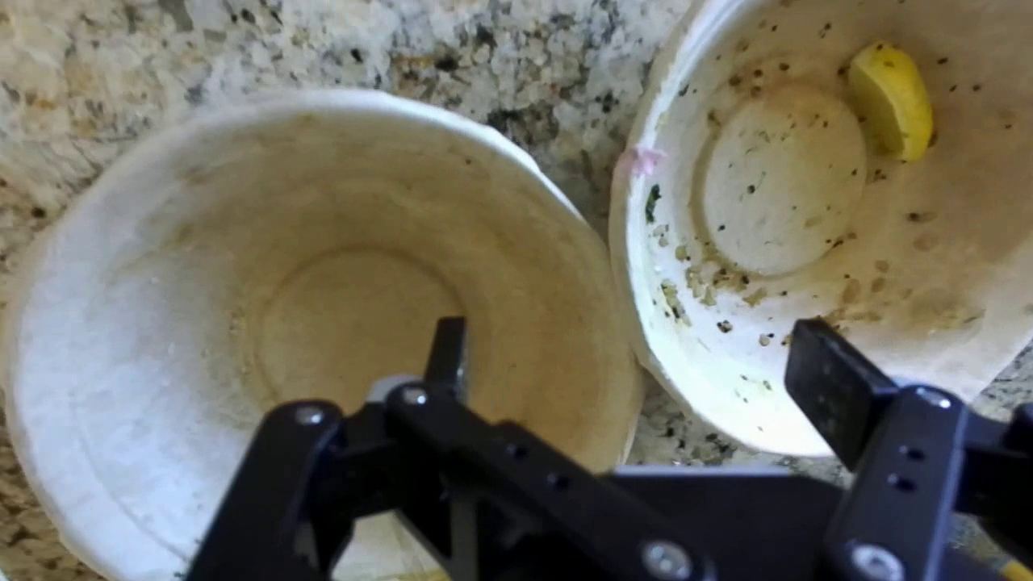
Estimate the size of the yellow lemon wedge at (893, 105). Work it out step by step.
Real size ≈ 5.4 cm
Edges: (871, 44), (914, 160)
Size in pixels = √((914 − 871)² + (160 − 44)²) = 124 px
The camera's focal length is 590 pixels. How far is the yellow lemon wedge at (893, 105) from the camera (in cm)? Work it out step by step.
Distance from the camera = focal length × real size / size in pixels = 590 × 5.4 / 124 = 25.7 cm
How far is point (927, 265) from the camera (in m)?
0.26
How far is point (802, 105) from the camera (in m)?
0.26
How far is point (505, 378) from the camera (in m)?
0.25
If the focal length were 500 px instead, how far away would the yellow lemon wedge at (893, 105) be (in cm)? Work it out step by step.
Distance from the camera = focal length × real size / size in pixels = 500 × 5.4 / 124 = 21.8 cm
